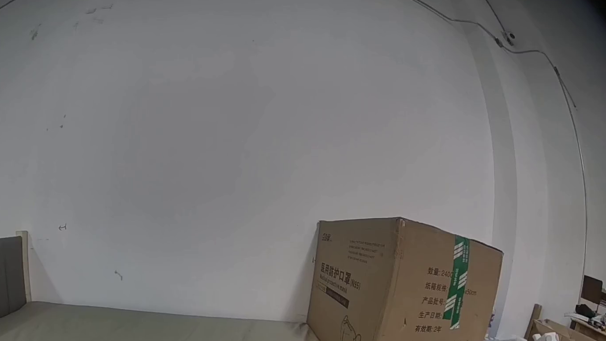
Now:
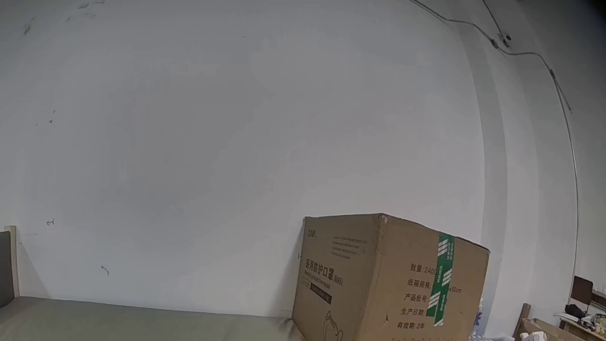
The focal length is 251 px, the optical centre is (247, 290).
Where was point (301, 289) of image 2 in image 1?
[316, 293]
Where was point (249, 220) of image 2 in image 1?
[264, 225]
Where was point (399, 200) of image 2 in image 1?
[412, 203]
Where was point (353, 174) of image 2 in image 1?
[365, 177]
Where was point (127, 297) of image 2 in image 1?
[141, 302]
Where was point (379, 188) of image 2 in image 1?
[392, 191]
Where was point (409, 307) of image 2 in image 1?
[426, 310]
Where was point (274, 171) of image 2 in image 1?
[288, 175]
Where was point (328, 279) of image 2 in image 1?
[344, 283]
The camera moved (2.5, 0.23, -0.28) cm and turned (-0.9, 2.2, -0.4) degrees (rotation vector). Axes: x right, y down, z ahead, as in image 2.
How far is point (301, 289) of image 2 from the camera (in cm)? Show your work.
Match in image 1: (316, 293)
Lens distortion: small
With the camera's turn undone = (316, 293) rotated by (0.9, -2.2, 0.4) degrees = (306, 289)
Disparity in x = 306 - 301 = 5 px, too small to triangulate
Depth by eye ≈ 113.1 cm
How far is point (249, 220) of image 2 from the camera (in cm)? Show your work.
Match in image 1: (264, 225)
Lens distortion: small
With the camera's turn undone = (264, 225) rotated by (0.9, -2.2, 0.4) degrees = (255, 221)
Disparity in x = 255 - 249 = 6 px, too small to triangulate
Depth by eye ≈ 110.9 cm
